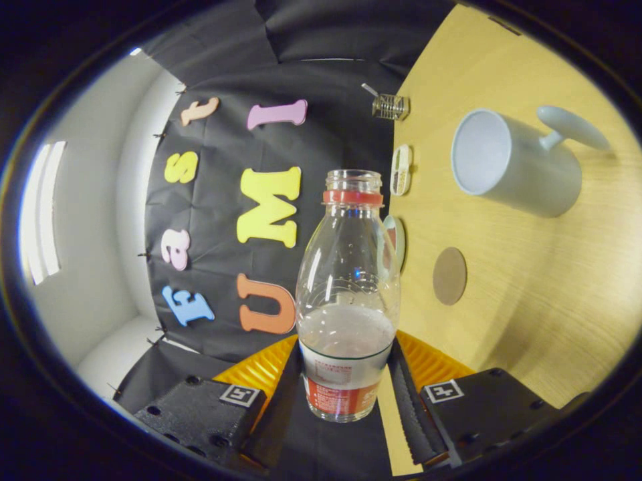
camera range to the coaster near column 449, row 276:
12.3 inches
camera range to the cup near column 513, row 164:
3.5 inches
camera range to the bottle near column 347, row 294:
3.9 inches
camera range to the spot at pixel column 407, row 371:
3.1 inches
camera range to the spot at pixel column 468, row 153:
5.5 inches
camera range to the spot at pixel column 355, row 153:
32.2 inches
